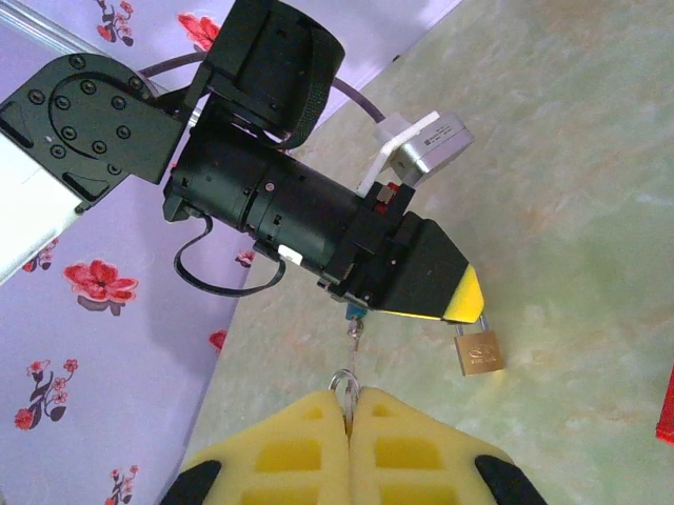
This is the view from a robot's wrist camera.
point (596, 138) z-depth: 0.266 m.
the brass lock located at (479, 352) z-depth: 0.252 m.
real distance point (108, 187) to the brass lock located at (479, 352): 0.229 m.
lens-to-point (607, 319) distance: 0.215 m.
